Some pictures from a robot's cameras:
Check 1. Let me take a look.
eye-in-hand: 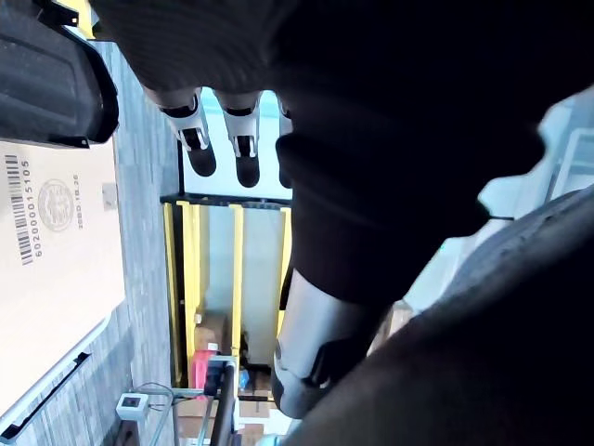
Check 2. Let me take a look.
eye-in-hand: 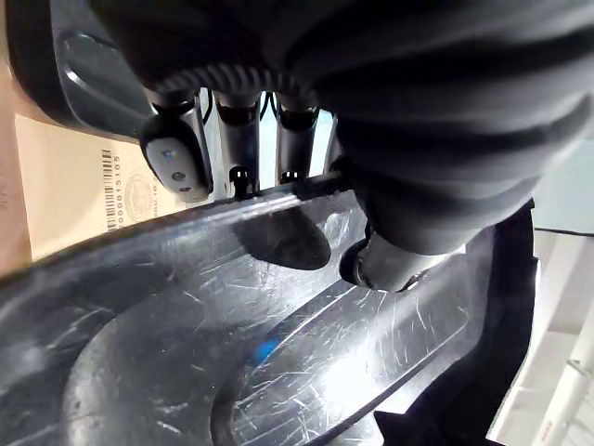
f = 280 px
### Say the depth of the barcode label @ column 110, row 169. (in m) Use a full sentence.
The range from the camera to the barcode label @ column 110, row 169 is 0.325 meters.

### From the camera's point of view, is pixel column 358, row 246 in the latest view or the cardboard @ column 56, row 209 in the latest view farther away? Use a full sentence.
Between the cardboard @ column 56, row 209 in the latest view and pixel column 358, row 246 in the latest view, the greater distance from the camera belongs to the cardboard @ column 56, row 209 in the latest view.

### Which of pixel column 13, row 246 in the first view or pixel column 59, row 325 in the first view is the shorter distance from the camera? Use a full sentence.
Of pixel column 13, row 246 in the first view and pixel column 59, row 325 in the first view, nearest the camera position is pixel column 13, row 246 in the first view.

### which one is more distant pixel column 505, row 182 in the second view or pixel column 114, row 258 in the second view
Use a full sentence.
Given pixel column 505, row 182 in the second view and pixel column 114, row 258 in the second view, the farther one from the lens is pixel column 114, row 258 in the second view.

